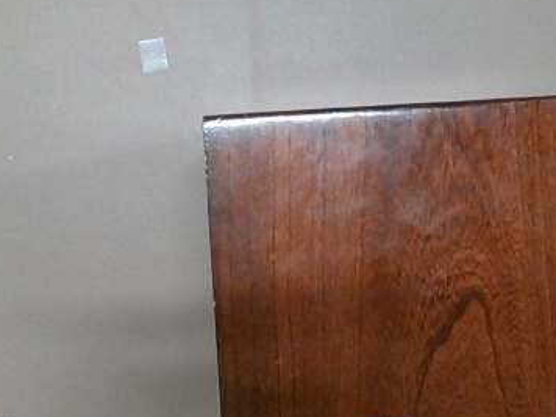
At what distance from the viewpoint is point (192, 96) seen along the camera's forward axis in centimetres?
55.7

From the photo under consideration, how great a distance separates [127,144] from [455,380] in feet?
1.15

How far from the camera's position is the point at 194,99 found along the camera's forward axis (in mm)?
558

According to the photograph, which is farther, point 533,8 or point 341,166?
point 533,8

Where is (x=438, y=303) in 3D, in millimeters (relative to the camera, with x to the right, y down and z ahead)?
(95, 57, 370)

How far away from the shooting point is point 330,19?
1.830ft

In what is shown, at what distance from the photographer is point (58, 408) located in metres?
0.58

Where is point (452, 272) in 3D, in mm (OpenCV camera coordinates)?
(103, 38, 369)

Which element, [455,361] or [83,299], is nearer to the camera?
[455,361]

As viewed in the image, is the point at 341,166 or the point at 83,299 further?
the point at 83,299

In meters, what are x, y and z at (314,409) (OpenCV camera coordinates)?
(0.022, 0.123, 0.372)

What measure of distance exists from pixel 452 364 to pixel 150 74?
361mm

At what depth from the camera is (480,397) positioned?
37.7 cm

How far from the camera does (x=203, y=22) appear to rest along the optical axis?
55.2cm

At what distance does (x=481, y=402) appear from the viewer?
37.7 centimetres

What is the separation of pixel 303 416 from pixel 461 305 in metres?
0.12

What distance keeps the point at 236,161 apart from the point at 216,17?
0.25 metres

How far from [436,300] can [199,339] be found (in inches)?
10.90

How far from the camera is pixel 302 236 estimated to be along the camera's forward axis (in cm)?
36.3

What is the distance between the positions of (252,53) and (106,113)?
146 millimetres

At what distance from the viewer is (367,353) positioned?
371 millimetres
